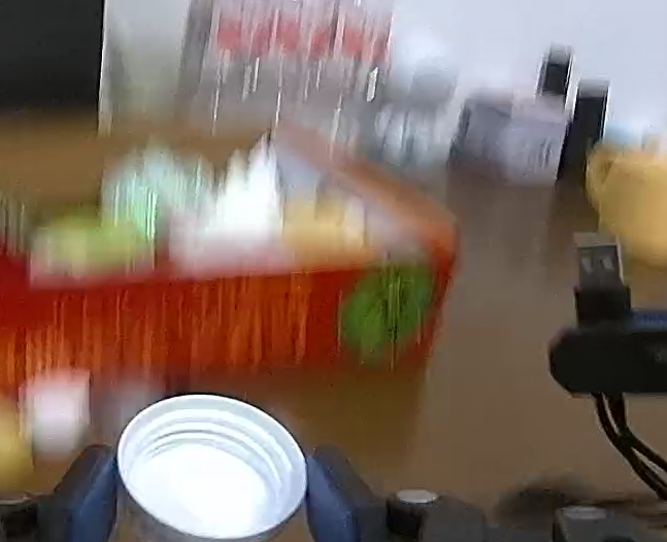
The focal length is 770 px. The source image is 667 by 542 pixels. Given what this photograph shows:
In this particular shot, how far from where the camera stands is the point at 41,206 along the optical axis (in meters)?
0.500

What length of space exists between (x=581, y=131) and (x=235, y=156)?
1.548ft

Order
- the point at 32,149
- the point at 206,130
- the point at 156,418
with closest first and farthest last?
the point at 156,418 → the point at 32,149 → the point at 206,130

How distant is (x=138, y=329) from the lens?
12.73 inches

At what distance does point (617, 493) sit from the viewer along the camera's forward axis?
1.102ft

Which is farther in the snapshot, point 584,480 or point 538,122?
point 538,122

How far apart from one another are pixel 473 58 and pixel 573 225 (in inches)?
10.06

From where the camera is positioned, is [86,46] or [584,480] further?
[86,46]

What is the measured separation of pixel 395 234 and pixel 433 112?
15.06 inches

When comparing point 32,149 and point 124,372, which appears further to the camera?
point 32,149

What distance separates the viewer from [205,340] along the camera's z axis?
1.125ft

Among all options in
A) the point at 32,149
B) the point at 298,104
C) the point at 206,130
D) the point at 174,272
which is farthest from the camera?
the point at 298,104

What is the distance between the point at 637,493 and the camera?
0.338 m

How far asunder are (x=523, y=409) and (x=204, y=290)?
18.0cm

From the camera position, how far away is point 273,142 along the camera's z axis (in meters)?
0.563

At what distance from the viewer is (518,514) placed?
12.31 inches

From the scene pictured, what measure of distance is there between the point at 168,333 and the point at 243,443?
0.183 m

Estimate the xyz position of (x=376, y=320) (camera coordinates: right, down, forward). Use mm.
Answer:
(22, 25, 388)

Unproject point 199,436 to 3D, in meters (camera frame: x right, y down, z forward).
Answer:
(-0.028, 0.035, 0.157)

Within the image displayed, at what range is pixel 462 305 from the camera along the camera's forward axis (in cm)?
49.9

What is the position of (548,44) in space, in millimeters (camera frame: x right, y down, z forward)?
(271, -275, 896)

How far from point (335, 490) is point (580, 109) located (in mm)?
803

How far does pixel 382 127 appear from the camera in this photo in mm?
790
